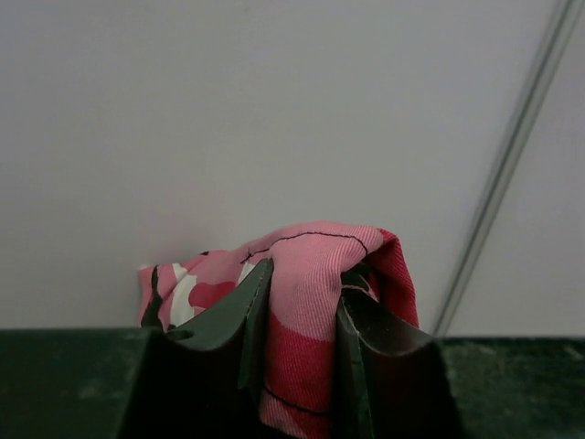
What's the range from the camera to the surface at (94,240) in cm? 28.9 cm.
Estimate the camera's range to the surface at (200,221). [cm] 33.3 cm.
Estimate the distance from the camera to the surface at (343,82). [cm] 35.4 cm.
